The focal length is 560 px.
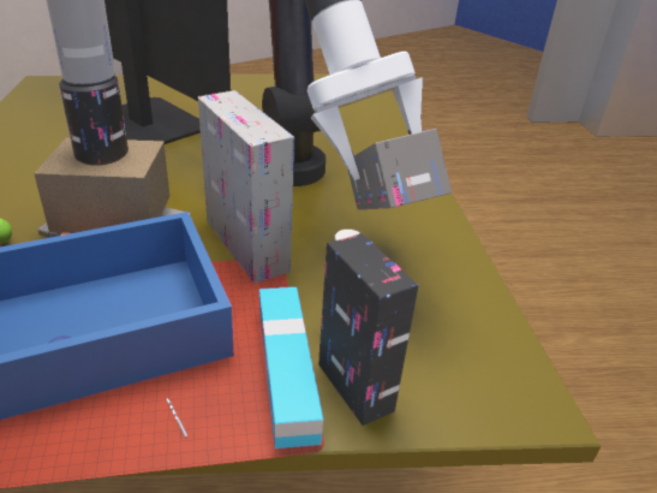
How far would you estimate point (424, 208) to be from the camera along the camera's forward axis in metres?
0.92

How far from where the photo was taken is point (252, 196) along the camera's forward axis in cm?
66.5

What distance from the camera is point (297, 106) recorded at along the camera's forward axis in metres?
0.89

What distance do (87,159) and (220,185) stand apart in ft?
0.59

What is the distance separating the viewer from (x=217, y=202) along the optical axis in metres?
0.78

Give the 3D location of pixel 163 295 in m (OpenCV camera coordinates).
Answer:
(-0.211, 0.063, 0.709)

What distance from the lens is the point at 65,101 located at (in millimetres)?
682

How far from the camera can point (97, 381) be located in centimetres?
57.4

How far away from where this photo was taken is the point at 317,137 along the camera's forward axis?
1.12 m

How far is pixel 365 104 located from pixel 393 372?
85.2 cm

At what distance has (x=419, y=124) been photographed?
685mm

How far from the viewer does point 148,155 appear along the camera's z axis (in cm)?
76.2

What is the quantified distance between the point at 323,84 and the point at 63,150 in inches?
15.40

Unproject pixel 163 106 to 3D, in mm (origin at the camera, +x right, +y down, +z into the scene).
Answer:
(-360, -307, 1194)

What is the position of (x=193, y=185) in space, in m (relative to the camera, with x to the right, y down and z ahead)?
(-0.230, -0.104, 0.943)
